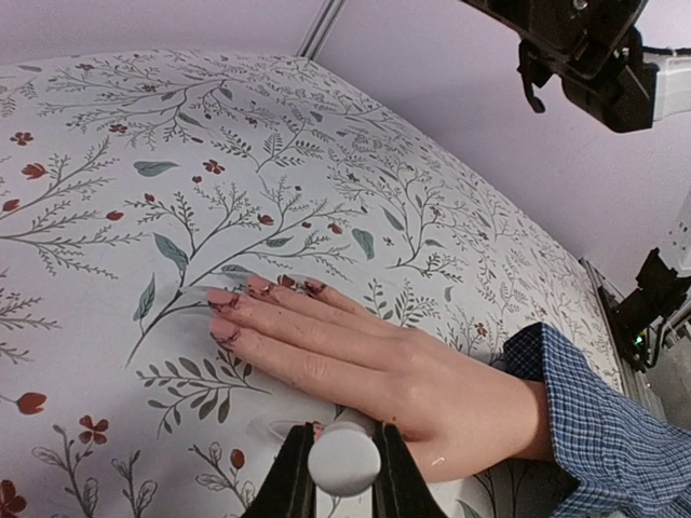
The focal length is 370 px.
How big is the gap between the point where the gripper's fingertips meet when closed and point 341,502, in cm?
6.0

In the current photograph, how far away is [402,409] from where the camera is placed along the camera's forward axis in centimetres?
14.6

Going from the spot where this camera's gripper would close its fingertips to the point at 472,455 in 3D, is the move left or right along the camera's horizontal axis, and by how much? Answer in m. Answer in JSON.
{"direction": "right", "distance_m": 0.060}

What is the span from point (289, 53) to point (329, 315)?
670mm

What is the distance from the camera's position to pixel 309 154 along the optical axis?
1.118ft

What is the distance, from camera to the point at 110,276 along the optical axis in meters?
0.15

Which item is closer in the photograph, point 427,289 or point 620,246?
point 427,289

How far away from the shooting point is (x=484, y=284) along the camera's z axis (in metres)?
0.33

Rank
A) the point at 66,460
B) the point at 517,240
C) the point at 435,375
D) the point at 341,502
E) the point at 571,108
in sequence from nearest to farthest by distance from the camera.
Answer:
the point at 66,460
the point at 341,502
the point at 435,375
the point at 517,240
the point at 571,108

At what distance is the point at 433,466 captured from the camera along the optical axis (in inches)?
5.44

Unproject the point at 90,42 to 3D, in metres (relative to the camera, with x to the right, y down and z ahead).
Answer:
(-0.287, -0.241, 0.303)

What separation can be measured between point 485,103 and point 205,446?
27.86 inches

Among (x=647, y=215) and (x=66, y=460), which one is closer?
(x=66, y=460)

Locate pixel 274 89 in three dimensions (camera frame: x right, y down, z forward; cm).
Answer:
(-8.7, -21.3, 43.8)

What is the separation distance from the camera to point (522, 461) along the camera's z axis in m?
0.19

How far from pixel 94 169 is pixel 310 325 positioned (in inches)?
6.42

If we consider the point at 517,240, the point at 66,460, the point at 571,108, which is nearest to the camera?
the point at 66,460

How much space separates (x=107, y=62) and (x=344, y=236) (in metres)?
0.31

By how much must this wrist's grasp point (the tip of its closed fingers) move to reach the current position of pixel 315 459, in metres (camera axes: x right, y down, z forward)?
(-0.006, -0.007, -0.021)

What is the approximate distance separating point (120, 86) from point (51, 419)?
289 mm

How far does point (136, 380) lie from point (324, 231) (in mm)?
166

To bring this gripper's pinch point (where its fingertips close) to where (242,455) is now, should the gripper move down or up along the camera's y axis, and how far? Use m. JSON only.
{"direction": "down", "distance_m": 0.026}

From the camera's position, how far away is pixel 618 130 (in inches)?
9.09

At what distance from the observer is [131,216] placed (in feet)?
0.59

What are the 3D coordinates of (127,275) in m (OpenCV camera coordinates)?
(-0.102, 0.010, 0.154)

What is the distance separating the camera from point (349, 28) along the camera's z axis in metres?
0.68

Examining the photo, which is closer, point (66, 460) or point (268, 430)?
point (66, 460)
